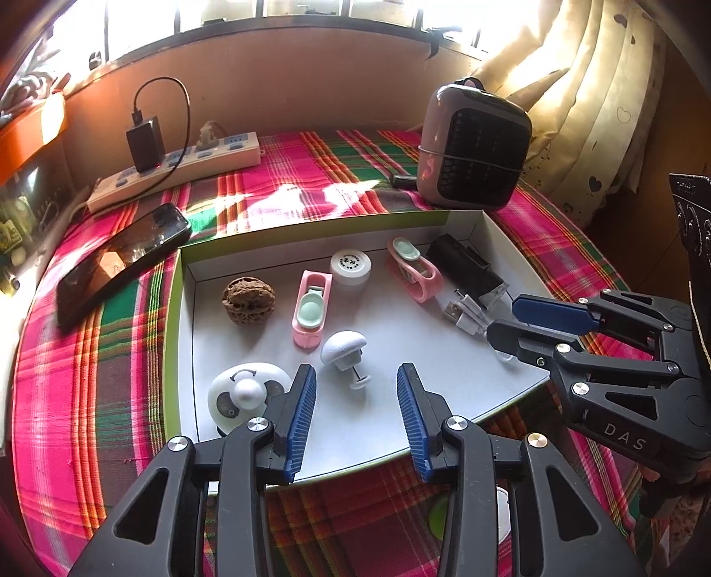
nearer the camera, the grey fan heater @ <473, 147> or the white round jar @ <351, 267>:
white round jar
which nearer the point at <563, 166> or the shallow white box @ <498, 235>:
shallow white box @ <498, 235>
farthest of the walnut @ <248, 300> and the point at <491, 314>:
point at <491, 314>
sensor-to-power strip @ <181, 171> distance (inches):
10
